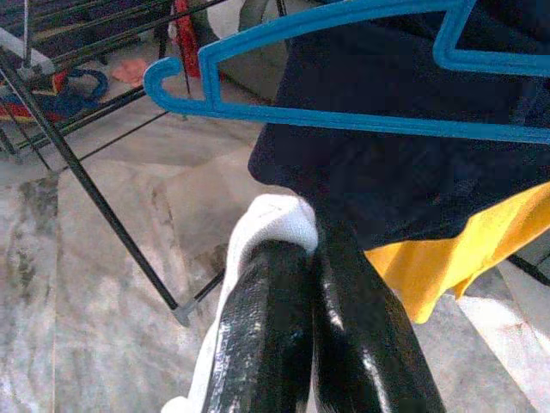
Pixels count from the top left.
**Question:** Kindly provide the distance between the white cloth near <265, 227> and the spot at pixel <70, 351>. (in centimetres) Leave out the unit.
**Answer:** 79.9

**Question:** i need the depth for the spot at pixel <46, 314>
(in centimetres) Leave out the unit.
**Answer:** 74.7

**Question:** What distance separates the spot at pixel <36, 152> from the spot at pixel <46, 314>? (in centimetres) Leave out the unit.
**Answer:** 50.7

**Question:** Let me know the depth of the white cloth near <265, 227>. (in centimetres) Leave out the unit.
**Answer:** 7.6

**Question:** Tell me if the spot at pixel <313, 247> is nearer to the camera than 20 centimetres.
**Answer:** yes

